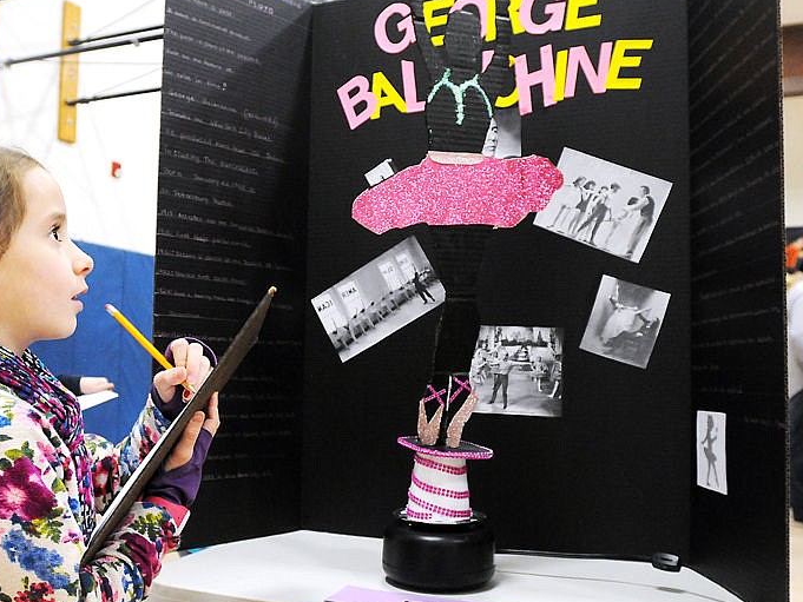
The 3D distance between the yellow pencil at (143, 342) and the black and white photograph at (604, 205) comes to 0.6 m.
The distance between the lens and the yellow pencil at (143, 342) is 1.4 m.
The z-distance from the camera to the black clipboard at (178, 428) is 1.3 m.
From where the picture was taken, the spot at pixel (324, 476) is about 1.8 m away.
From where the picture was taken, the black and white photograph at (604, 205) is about 1.6 m away.
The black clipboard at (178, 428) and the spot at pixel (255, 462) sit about 0.4 m from each other.
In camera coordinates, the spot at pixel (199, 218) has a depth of 1.7 m.
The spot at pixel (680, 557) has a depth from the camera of 1.6 m.
